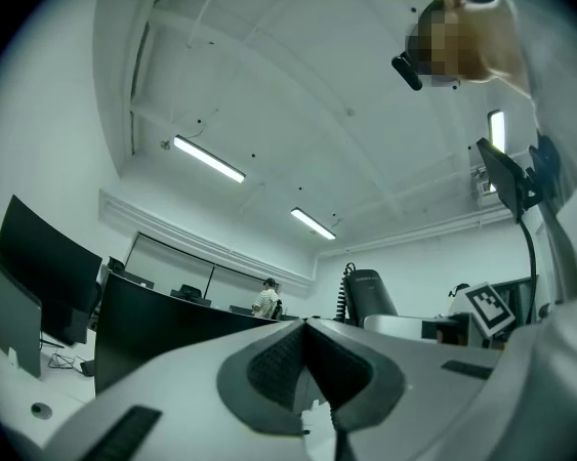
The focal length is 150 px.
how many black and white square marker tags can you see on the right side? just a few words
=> just one
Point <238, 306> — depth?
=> I'd estimate 3.38 m.
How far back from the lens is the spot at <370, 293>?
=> The camera is 0.17 m from the spot at <370, 293>.
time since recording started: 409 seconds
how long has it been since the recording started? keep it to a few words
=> 409 seconds
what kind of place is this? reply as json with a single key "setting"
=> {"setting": "indoor office or lab"}
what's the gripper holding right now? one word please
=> nothing
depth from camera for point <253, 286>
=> The depth is 3.76 m.
